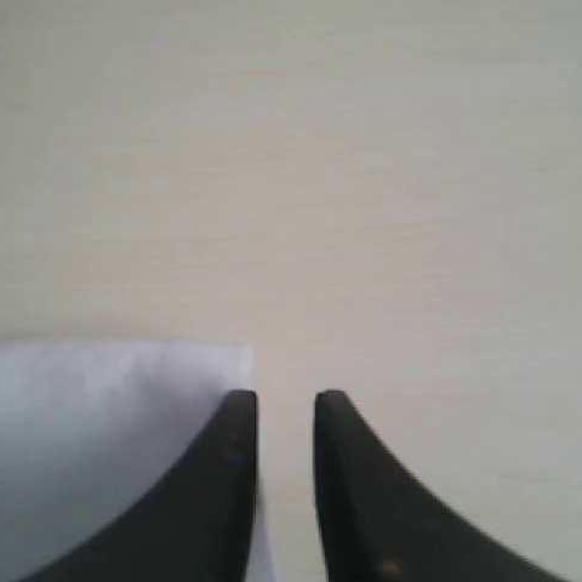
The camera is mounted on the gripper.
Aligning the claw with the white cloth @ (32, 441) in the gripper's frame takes 7.1 centimetres left and 3.4 centimetres down.
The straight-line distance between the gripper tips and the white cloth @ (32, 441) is 9.0 centimetres.
